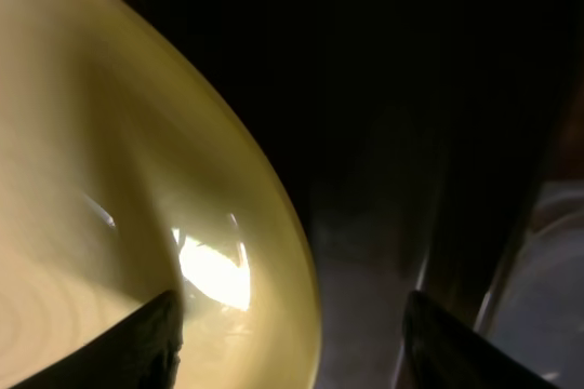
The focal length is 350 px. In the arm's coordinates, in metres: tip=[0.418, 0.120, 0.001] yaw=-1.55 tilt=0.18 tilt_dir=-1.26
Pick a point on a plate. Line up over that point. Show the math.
Plate: at (74, 216)
Spot straight below the gripper: (285, 313)
Error right in the picture ≈ -0.050 m
Error up in the picture ≈ 0.032 m
Picture right, in the arm's axes = (cos(yaw), sin(yaw)) = (cos(-1.55), sin(-1.55)) = (0.021, -1.000)
Picture up, in the arm's axes = (-sin(yaw), cos(yaw)) = (1.000, 0.021)
Move = error right × picture right + error up × picture up = -0.050 × (0.021, -1.000) + 0.032 × (1.000, 0.021) = (0.031, 0.051) m
New position = tip + move = (0.418, 0.120) + (0.031, 0.051) = (0.449, 0.171) m
Length of the move = √(0.031² + 0.051²) = 0.060 m
Already lined up (within 0.02 m)? 0.060 ≥ 0.02, so no
